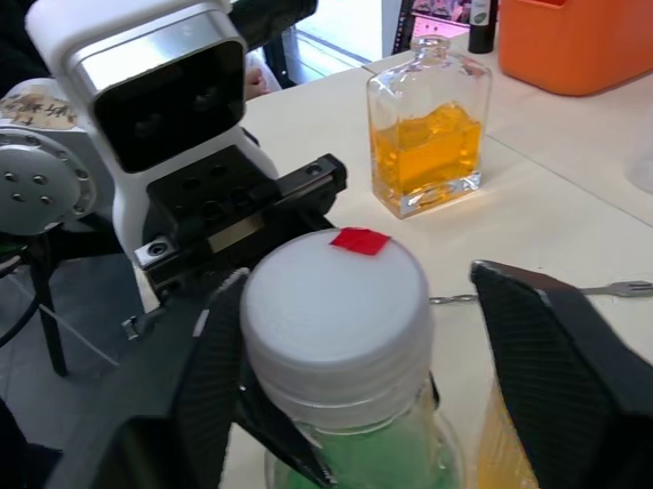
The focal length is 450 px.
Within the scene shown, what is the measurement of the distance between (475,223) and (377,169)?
0.327 ft

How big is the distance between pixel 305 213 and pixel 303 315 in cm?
7.4

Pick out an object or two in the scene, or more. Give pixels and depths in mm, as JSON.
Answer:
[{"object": "square bottle", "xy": [429, 130], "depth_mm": 380}]

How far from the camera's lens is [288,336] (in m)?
0.08

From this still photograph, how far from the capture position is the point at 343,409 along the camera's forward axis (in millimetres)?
81

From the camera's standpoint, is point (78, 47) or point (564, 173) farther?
point (564, 173)

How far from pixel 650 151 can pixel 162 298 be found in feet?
1.42

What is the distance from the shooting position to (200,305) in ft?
0.28

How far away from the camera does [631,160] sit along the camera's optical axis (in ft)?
1.35

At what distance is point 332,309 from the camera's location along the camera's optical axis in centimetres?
8.2

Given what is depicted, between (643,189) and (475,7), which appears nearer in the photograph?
(643,189)

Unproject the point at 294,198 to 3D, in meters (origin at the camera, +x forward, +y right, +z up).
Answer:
(0.147, -0.010, 0.015)

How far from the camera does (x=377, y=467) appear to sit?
9.9 centimetres

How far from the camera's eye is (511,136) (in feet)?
1.65

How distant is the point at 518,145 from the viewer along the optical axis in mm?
491

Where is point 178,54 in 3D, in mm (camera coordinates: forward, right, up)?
(101, -34, 43)

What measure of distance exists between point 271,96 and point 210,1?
1.823 ft

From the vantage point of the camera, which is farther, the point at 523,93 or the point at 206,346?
the point at 523,93
